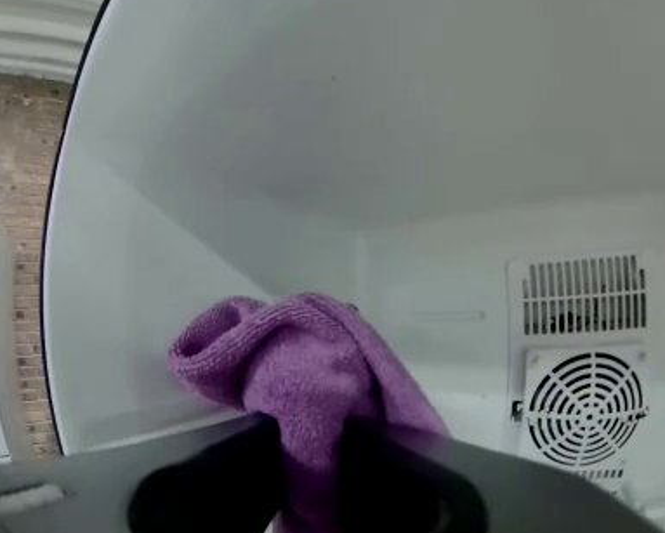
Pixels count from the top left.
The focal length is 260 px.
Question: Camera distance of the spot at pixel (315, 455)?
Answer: 3.1 inches or so.

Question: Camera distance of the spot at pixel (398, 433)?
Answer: 2.9 inches or so.

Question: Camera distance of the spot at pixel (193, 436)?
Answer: 2.4 inches or so.

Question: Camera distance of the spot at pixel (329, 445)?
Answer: 3.2 inches or so.

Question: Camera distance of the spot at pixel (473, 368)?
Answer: 6.5 inches or so.

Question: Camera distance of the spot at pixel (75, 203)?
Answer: 2.7 inches or so.

